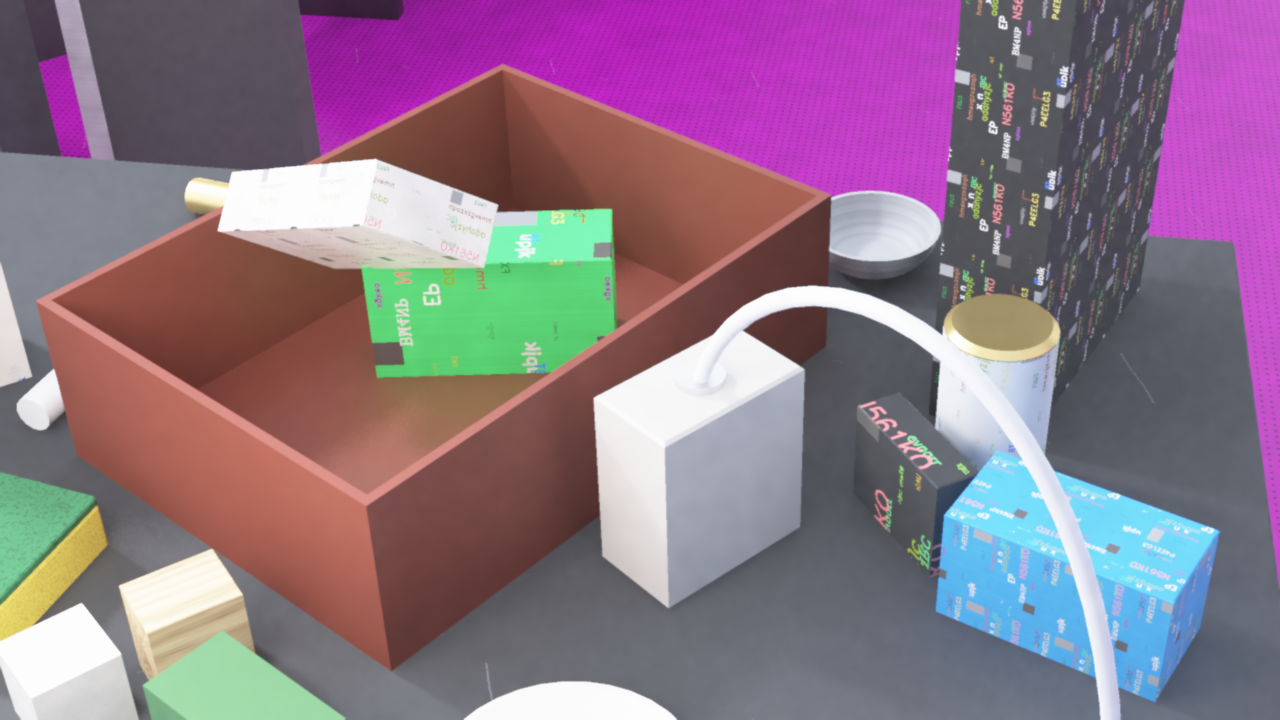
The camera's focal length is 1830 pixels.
the box located at (1035, 585) / the spot at (723, 403) distance (mm) = 194
the spot at (629, 181) z distance from camera (mm) = 1303
measured distance the block located at (183, 611) to the spot at (795, 371) (mm) = 357
range the spot at (551, 635) to the spot at (717, 419) (mm) = 158
lens-to-block located at (183, 611) distance (mm) = 971
distance camera to the box located at (1035, 585) (mm) = 986
the spot at (890, 519) z-depth (mm) = 1089
